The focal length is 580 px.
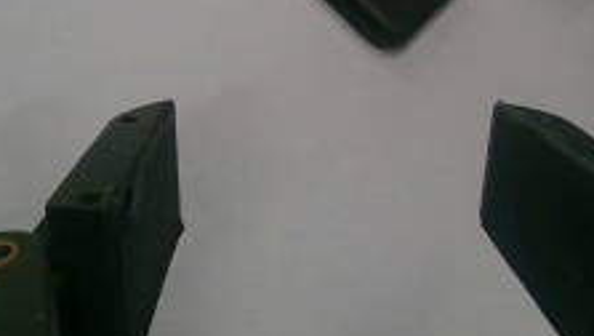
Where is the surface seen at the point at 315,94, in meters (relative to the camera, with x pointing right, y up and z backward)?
(0.006, 0.025, -0.197)

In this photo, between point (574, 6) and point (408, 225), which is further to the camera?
point (574, 6)

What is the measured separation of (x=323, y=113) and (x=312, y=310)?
6.7 cm

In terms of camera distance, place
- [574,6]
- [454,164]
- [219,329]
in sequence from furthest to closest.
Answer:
1. [574,6]
2. [454,164]
3. [219,329]

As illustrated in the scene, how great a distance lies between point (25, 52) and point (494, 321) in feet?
0.537

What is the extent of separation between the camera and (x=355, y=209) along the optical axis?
184mm

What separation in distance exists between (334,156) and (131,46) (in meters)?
0.072

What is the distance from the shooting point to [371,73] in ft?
0.703

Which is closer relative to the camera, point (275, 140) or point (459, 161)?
point (275, 140)

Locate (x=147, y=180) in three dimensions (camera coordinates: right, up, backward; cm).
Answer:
(-2.3, -0.2, -8.7)

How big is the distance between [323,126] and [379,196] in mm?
29

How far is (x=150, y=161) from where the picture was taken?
8.8 centimetres

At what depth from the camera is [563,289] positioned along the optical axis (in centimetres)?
8.6

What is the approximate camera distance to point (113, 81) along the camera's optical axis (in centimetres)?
16.4

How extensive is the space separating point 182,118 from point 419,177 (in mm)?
85

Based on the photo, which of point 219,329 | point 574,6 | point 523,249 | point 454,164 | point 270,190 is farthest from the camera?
point 574,6

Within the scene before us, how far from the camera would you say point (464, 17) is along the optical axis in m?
0.257

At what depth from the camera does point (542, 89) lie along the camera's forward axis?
0.259 meters

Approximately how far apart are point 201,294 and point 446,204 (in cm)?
9.5

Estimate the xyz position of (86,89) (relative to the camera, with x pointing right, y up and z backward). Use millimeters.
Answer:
(-59, 22, -160)

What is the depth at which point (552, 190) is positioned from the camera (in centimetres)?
8.8

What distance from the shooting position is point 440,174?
0.681 feet
